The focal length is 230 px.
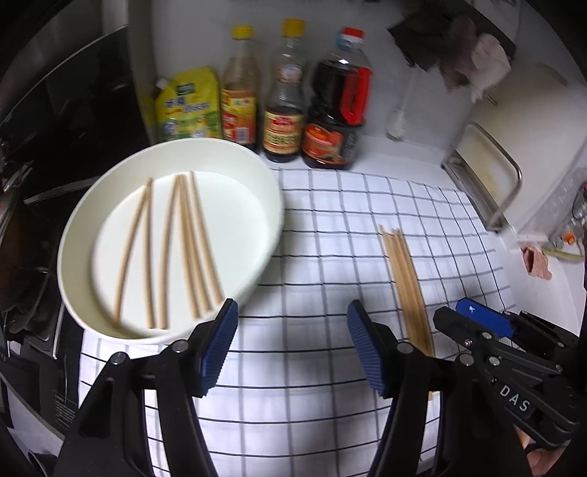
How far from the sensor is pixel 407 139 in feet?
1.409

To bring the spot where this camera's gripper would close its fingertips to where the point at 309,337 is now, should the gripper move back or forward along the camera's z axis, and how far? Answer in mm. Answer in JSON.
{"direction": "forward", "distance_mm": 97}

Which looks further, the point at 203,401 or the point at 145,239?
the point at 145,239

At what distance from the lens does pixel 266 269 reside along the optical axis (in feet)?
0.883

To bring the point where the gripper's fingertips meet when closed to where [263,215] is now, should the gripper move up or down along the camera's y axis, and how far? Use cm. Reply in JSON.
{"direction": "up", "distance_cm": 7.4}

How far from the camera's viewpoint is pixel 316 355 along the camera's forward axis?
0.217 m

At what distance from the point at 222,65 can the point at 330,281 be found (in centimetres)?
39.6

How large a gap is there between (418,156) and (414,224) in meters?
0.247

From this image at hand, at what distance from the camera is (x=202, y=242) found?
25.2 cm

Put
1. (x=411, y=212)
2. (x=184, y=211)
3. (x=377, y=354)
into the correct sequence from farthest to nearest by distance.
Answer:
(x=411, y=212)
(x=184, y=211)
(x=377, y=354)

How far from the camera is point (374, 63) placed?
11.40 inches

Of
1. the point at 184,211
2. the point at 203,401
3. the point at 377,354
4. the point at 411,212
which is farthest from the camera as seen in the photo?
the point at 411,212

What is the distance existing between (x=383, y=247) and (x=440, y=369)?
0.257 m

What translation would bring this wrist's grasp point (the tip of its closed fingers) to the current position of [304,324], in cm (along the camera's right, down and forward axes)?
(1.3, 5.0, 10.5)

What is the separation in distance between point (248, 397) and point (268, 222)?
0.665 ft

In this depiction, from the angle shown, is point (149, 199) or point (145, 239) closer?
point (145, 239)

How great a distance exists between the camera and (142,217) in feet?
0.864

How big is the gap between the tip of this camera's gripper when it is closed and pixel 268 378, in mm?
122

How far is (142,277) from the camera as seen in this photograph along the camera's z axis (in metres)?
0.218

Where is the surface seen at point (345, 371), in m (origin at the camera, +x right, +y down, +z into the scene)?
(0.056, 0.134, 0.208)

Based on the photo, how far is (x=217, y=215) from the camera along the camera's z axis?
0.278 meters

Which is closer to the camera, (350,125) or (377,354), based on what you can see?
(377,354)

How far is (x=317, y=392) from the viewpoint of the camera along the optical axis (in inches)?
7.64

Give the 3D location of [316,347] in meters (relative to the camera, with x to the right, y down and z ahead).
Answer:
(0.026, 0.108, 0.222)

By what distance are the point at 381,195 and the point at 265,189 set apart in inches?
7.89

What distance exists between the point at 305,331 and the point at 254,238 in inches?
4.80

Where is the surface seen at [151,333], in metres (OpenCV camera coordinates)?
(-0.144, 0.089, 0.184)
